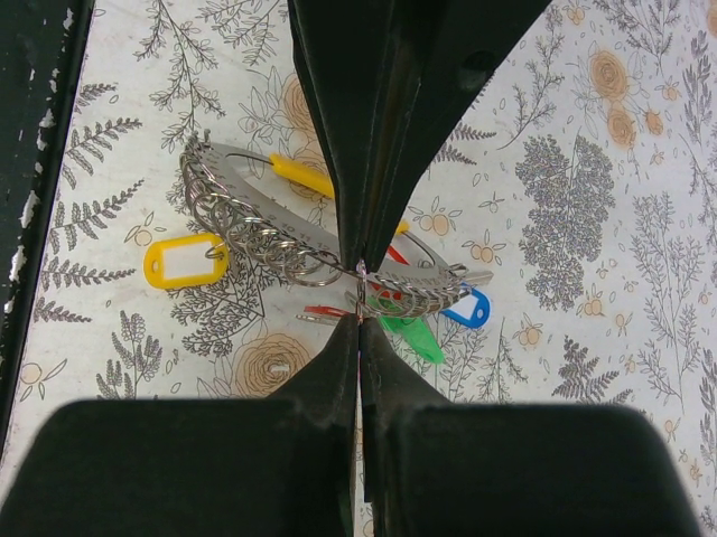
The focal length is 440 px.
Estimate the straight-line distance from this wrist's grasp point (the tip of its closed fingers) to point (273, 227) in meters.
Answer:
0.046

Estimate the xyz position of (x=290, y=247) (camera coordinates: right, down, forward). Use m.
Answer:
(-0.025, -0.009, 0.155)

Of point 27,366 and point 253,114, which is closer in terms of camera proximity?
point 27,366

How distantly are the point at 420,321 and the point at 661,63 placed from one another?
1.013 feet

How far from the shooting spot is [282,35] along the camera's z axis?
0.782ft

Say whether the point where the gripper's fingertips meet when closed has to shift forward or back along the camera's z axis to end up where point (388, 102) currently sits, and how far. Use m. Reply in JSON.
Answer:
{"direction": "back", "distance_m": 0.046}

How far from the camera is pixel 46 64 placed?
195mm

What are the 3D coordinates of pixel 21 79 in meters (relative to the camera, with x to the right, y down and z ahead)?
(-0.150, -0.085, 0.191)

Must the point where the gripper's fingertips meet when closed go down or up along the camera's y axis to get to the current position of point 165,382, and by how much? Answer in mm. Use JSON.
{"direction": "down", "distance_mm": 31}

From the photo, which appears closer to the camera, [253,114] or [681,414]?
[253,114]

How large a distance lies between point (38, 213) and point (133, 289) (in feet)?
0.168

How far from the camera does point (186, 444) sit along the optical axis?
3.2 cm

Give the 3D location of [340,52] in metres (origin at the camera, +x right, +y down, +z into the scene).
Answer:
(-0.005, -0.044, 0.087)

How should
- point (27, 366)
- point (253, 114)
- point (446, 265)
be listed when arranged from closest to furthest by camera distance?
point (27, 366) → point (253, 114) → point (446, 265)

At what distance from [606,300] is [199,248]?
0.879 ft

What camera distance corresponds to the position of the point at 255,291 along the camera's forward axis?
0.220 m

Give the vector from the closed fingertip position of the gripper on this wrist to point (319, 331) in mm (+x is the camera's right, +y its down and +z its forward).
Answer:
(-22, 12, 80)

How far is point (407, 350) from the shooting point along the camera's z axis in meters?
0.246

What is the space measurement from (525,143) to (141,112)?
0.759 ft

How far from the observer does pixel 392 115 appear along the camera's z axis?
0.105 metres

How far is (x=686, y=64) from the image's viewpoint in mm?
365

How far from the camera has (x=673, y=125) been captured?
351mm

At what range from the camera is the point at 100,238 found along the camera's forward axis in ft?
0.646

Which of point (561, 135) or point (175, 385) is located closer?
point (175, 385)

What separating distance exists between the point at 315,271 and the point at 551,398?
0.197m

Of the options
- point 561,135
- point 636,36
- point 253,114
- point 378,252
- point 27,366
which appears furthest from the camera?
point 636,36

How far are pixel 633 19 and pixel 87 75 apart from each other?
0.390 metres
